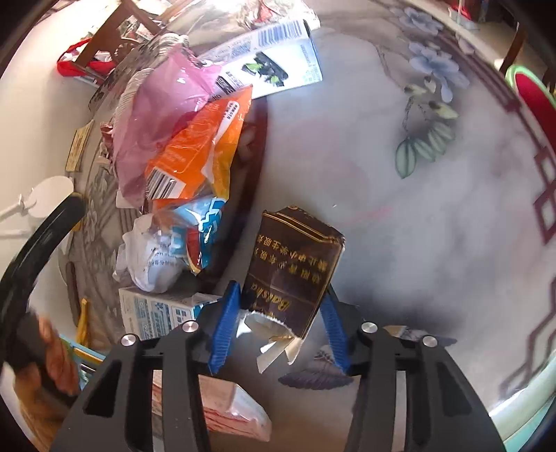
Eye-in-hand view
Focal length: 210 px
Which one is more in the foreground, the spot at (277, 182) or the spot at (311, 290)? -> The spot at (311, 290)
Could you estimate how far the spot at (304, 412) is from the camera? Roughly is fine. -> 13 cm
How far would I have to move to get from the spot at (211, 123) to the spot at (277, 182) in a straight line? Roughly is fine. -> 6 cm
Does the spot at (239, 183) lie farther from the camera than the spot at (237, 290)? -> Yes
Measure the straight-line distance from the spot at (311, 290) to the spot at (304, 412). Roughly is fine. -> 12 cm
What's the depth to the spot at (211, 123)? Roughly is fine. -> 12 cm
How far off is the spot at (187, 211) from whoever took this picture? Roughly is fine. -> 11 cm
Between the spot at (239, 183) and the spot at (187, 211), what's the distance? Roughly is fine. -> 5 cm
